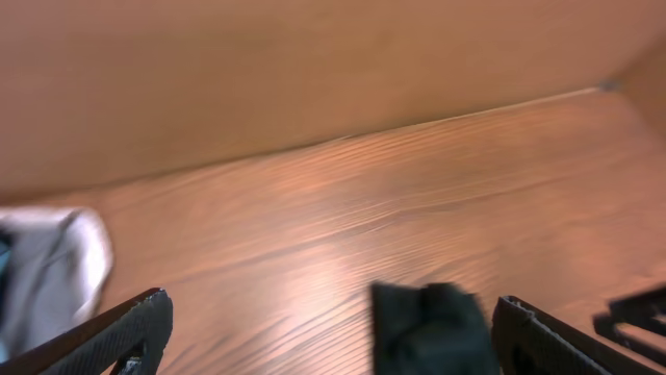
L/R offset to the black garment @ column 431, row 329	127 millimetres right.
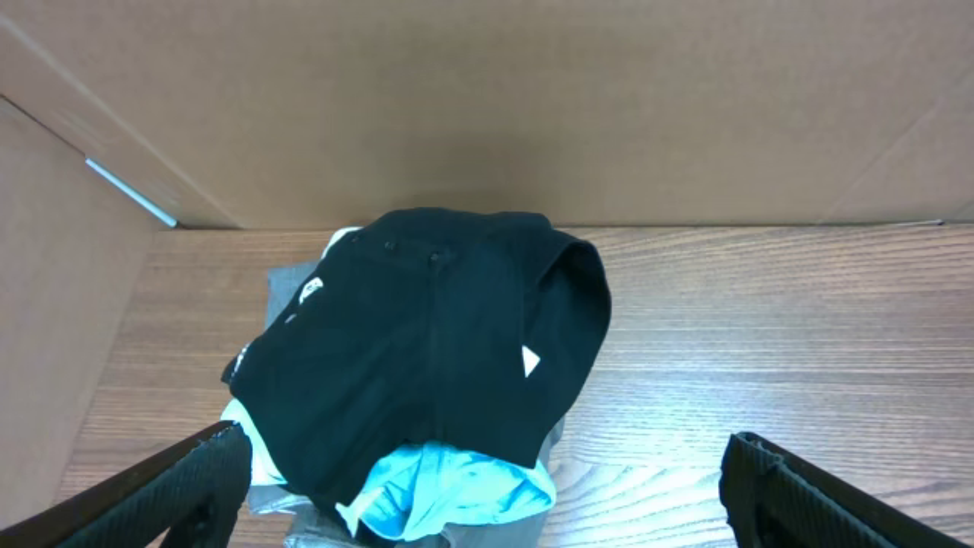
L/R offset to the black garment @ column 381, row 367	64 millimetres left.
